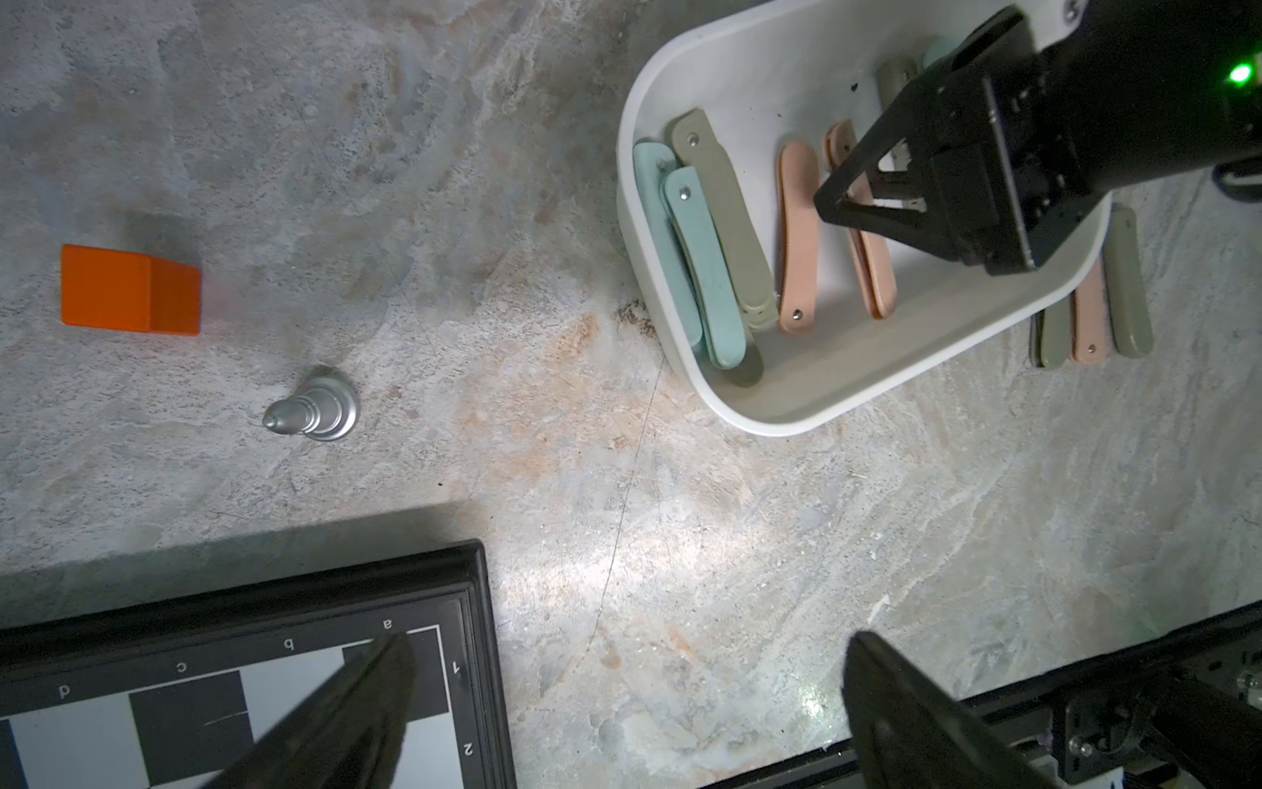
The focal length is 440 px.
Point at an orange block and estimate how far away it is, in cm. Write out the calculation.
Pixel: (129, 289)
Edge pixels: (127, 331), (134, 252)
Size in the image = sqrt((134 - 127)**2 + (331 - 252)**2) = 79 px
Real size ~ 2.9 cm
Depth = focal length * real size / size in the image = 440 * 2.9 / 79 = 16.2 cm
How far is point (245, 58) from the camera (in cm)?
19.8
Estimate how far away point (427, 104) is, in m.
0.215
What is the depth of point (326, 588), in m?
0.204
